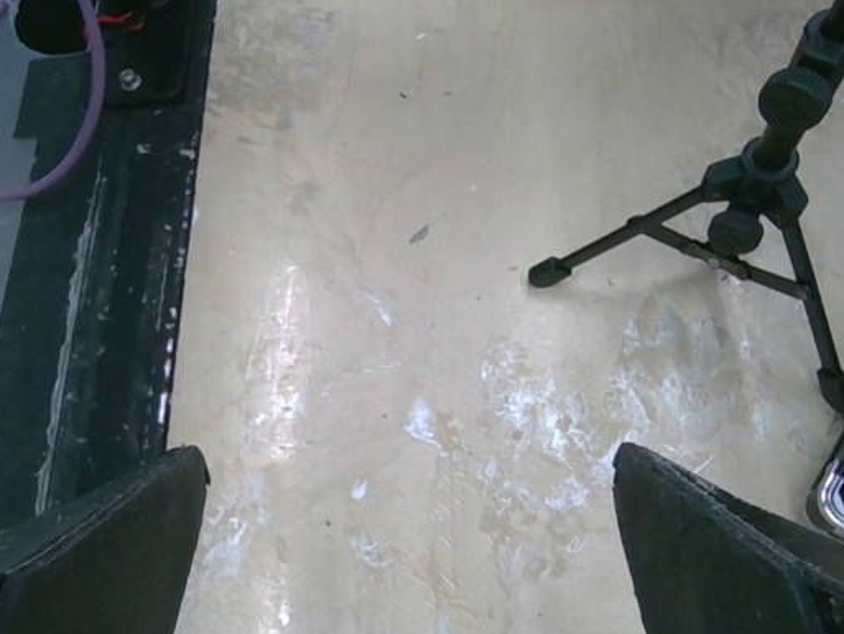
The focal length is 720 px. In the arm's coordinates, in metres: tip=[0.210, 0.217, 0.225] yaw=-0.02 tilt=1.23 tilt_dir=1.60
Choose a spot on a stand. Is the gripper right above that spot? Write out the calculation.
Stand: pixel (749, 183)
Spot straight below the gripper: (462, 606)
Offset right in the picture ≈ 0.129 m
Offset up in the picture ≈ 0.156 m
Picture right, in the arm's axes = (cos(yaw), sin(yaw)) = (cos(-0.02), sin(-0.02)) = (1.000, -0.020)
Picture up, in the arm's axes = (-sin(yaw), cos(yaw)) = (0.020, 1.000)
Move = offset right * picture right + offset up * picture up = 0.129 * (1.000, -0.020) + 0.156 * (0.020, 1.000) = (0.132, 0.153) m
Goal = tip + move = (0.210, 0.217) + (0.132, 0.153) = (0.342, 0.370) m
Length of the move = sqrt(0.132^2 + 0.153^2) = 0.202 m
Lined up (within 0.02 m)? 0.202 >= 0.02, so no
